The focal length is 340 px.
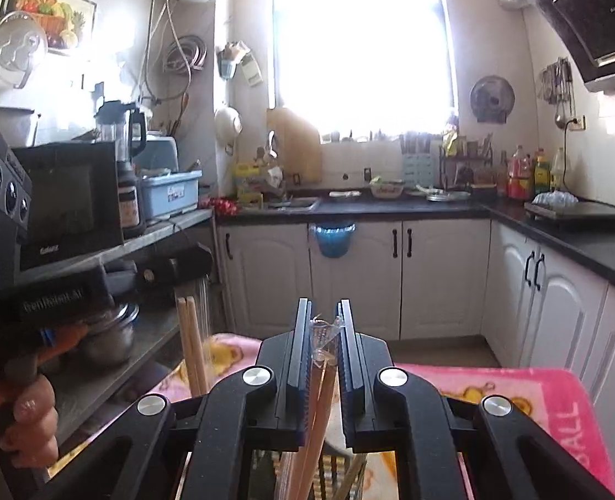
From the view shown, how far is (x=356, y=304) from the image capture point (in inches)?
60.78

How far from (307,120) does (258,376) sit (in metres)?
1.97

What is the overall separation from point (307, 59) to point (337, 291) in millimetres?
1428

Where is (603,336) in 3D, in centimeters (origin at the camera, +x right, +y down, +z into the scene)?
(69.5, 22.4, 55.6)

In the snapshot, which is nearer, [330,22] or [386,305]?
[386,305]

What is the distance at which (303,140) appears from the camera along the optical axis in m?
1.91

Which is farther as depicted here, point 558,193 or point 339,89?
point 339,89

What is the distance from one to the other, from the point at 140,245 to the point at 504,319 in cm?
138.5

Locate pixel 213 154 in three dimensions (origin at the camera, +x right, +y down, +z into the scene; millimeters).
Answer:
(-509, -505, 1720)

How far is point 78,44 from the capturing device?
94.5 cm

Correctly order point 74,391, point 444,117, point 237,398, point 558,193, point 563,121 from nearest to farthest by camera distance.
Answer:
point 237,398, point 74,391, point 558,193, point 563,121, point 444,117

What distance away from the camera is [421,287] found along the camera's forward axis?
1472 millimetres

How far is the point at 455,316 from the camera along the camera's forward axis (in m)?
1.49

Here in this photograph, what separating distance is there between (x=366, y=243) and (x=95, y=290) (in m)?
1.38

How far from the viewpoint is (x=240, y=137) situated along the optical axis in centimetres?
194.9

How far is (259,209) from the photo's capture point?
62.06 inches

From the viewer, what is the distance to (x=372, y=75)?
1844 millimetres

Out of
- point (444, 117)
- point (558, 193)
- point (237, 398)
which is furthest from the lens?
point (444, 117)

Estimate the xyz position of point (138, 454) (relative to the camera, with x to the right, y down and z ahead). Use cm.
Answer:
(-3.4, 4.2, 5.3)

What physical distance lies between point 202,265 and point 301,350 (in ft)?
0.34

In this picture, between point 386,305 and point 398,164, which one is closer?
point 386,305

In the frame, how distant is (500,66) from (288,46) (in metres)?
1.35

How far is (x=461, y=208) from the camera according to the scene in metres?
1.38
